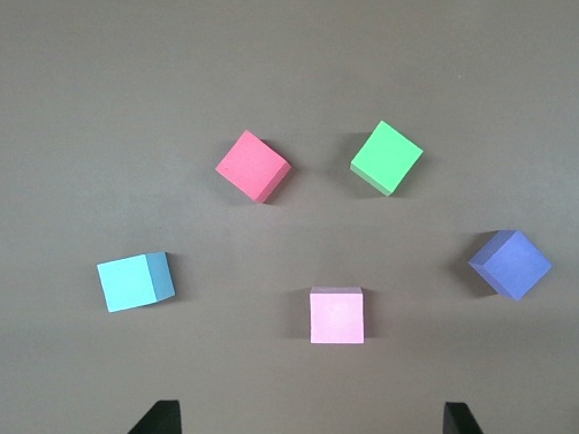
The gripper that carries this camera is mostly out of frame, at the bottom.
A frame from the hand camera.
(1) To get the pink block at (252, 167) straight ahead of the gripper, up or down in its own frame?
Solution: For pointing at the pink block at (252, 167), the required vertical shift in the end effector's frame is up.
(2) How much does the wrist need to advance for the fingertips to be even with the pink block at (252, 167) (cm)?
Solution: Moving straight along its axis, the tool tip reaches the level of the pink block at (252, 167) after 36.6 cm.
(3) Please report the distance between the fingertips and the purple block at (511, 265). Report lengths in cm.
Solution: The separation between the fingertips and the purple block at (511, 265) measures 42.1 cm.
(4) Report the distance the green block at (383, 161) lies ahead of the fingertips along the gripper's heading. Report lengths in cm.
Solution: Only counting the approach direction, the green block at (383, 161) is forward of the fingertip plane by 36.3 cm.
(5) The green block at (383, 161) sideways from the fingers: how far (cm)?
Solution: To line the gripper up with the green block at (383, 161), it needs to move 6.0 cm to the right.
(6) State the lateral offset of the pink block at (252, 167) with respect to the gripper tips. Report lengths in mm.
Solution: The lateral offset of the pink block at (252, 167) from the gripper fingertips is 91 mm to the left.
